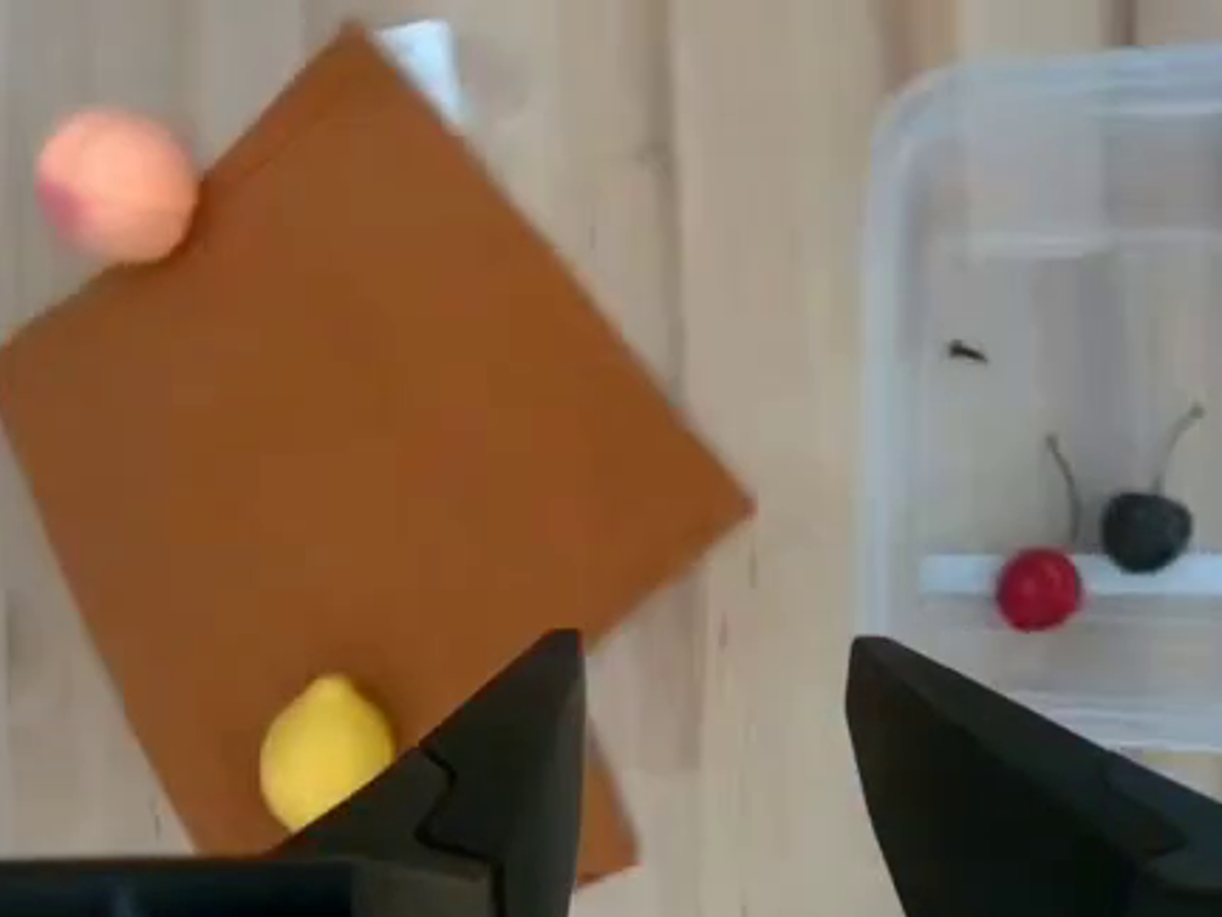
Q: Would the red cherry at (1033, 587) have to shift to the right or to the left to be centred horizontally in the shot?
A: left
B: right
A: A
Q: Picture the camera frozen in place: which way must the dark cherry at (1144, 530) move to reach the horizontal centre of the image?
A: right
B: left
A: B
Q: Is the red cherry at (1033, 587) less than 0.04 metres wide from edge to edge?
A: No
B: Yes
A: B
